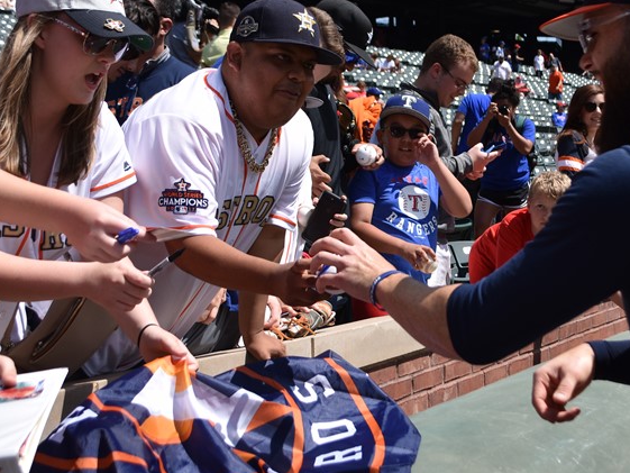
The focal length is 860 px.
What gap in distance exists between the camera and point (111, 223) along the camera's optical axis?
204cm

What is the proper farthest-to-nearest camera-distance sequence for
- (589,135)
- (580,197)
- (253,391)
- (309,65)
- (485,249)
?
(589,135) → (485,249) → (309,65) → (253,391) → (580,197)

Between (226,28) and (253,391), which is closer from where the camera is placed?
(253,391)

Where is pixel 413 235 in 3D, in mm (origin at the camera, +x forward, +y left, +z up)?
(4443, -517, 6)

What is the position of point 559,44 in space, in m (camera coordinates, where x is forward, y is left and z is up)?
(39.29, -11.51, 9.04)

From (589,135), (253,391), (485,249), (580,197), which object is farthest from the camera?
(589,135)

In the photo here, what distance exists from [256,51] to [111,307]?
1.05 m

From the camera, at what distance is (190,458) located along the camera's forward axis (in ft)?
6.71

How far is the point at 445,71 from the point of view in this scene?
556 centimetres

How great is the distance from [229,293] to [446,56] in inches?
101

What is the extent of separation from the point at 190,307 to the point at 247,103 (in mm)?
712

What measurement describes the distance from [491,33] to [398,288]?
3572 centimetres

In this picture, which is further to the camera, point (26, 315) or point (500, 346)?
point (26, 315)

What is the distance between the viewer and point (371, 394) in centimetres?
245

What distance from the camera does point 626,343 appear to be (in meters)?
2.26

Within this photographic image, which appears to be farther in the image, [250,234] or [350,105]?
[350,105]

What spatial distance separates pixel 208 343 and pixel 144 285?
4.24 ft

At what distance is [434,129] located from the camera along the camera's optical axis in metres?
5.00

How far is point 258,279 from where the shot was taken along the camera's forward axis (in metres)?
2.54

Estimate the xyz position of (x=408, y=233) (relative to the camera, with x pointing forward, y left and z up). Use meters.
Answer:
(4.43, -0.49, 0.02)

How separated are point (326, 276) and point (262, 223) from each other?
95cm

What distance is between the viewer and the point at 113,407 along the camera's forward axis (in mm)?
2024

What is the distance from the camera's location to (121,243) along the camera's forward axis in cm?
206
